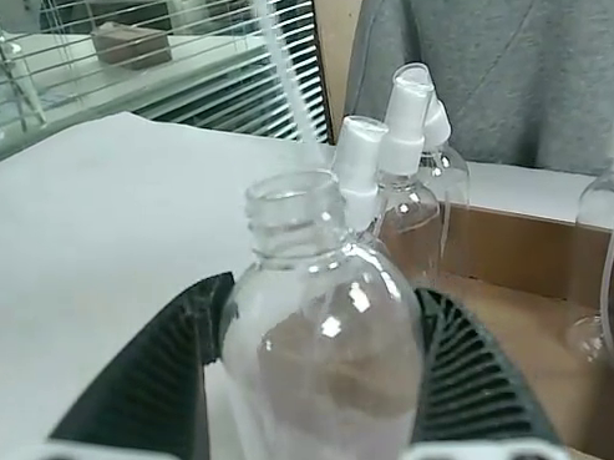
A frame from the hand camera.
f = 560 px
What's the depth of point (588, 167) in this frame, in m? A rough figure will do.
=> I'd estimate 0.48 m.
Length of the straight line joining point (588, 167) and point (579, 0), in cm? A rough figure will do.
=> Looks like 14 cm.
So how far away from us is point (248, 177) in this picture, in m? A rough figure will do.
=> Approximately 0.54 m.
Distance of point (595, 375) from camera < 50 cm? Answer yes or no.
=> Yes.
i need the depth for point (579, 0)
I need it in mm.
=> Depth: 417 mm.
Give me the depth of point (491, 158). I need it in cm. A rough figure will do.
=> The camera is 53 cm from point (491, 158).
